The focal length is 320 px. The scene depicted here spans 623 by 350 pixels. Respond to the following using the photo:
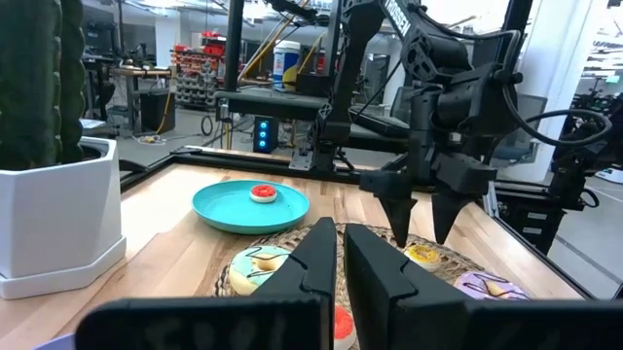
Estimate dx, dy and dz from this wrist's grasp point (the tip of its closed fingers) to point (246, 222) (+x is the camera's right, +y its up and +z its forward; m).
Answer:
(-0.101, -0.041, 0.314)

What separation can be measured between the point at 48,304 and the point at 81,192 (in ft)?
0.32

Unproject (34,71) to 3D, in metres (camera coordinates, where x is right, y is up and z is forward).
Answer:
(-0.207, 0.078, 0.231)

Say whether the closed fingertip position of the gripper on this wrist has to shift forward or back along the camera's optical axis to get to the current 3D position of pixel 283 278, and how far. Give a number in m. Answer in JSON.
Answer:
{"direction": "back", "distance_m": 0.045}

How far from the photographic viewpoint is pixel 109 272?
302 mm

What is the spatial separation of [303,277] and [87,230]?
300mm

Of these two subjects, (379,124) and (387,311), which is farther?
(379,124)

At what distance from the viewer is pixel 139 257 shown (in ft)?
1.07

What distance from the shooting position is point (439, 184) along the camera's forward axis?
1.173ft

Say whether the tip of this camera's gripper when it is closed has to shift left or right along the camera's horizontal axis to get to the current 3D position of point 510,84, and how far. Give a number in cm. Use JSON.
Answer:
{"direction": "right", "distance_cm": 18.5}

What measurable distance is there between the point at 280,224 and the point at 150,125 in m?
3.35

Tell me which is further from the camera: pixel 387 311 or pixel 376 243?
pixel 376 243

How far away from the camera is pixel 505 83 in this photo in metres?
0.31

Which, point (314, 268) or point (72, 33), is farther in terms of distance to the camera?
point (72, 33)

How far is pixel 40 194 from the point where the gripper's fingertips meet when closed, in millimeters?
263

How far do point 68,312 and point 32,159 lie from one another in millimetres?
128

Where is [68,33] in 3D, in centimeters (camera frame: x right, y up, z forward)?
(-19.7, 11.6, 25.0)

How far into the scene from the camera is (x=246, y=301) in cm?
3.4

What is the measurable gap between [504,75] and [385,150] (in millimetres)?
441

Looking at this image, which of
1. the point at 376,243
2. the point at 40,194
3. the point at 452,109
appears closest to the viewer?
the point at 376,243

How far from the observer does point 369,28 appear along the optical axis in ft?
1.90

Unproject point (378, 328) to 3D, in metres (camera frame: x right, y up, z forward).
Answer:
(0.014, -0.032, 0.067)

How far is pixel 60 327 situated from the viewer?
0.803ft

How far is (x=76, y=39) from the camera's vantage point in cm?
25.6

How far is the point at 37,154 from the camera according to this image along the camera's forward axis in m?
0.25

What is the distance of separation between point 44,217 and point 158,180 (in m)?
0.25

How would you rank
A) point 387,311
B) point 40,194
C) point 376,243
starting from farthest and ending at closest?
point 40,194 → point 376,243 → point 387,311
